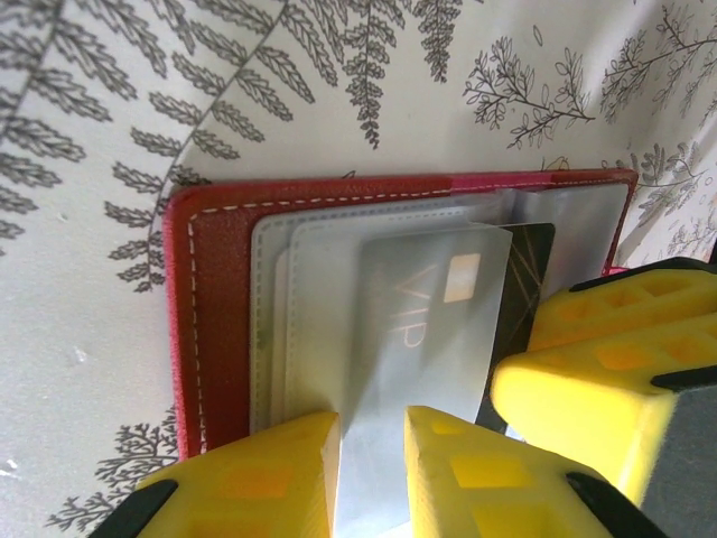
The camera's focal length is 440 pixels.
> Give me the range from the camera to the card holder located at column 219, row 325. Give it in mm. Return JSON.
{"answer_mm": 72}
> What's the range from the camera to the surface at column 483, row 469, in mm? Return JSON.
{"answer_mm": 69}
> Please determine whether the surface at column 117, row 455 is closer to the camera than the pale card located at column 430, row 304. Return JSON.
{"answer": true}
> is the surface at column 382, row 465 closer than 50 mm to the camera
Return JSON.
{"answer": false}
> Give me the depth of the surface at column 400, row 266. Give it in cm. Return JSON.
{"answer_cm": 9.2}
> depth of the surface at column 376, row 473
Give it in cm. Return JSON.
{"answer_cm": 11.6}
